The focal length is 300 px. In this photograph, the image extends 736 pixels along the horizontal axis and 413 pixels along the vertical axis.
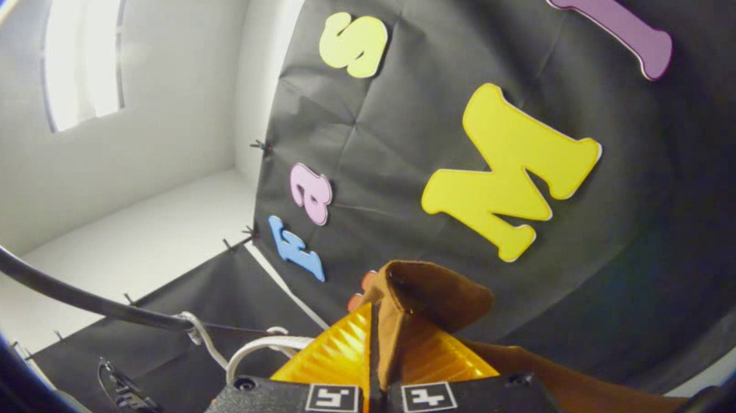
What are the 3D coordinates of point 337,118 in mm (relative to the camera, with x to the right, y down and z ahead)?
(-96, -306, 852)

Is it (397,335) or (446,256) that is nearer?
(397,335)

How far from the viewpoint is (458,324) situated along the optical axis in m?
0.14

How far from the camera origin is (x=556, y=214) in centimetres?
49.5

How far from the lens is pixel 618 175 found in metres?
0.40

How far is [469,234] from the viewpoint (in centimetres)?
64.6

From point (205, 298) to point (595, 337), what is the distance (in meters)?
1.49

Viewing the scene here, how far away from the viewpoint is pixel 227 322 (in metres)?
1.11

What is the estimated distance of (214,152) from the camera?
2.35 metres

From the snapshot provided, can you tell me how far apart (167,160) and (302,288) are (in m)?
1.76

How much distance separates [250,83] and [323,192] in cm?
154.8

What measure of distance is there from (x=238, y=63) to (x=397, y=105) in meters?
1.98

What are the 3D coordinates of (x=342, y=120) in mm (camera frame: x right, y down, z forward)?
(-81, -295, 841)

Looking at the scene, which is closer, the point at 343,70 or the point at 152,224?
the point at 343,70

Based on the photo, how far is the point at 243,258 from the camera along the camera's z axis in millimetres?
1356

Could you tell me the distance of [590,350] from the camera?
0.47m

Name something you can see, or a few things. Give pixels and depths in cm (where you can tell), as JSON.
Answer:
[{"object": "rail", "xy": [60, 290]}, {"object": "brown garment", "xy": [425, 299], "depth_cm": 14.5}]

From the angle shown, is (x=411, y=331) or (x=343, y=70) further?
(x=343, y=70)
